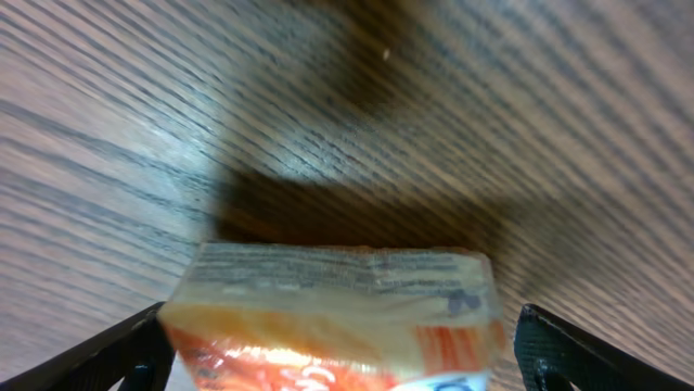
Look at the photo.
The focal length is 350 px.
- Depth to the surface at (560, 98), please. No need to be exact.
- About 7 centimetres.
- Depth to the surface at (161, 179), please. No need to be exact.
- About 9 centimetres.
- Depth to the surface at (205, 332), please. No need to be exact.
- About 7 centimetres.
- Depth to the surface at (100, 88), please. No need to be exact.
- About 8 centimetres.
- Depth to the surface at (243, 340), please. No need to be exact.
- About 7 centimetres.
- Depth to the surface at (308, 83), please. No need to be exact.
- About 8 centimetres.
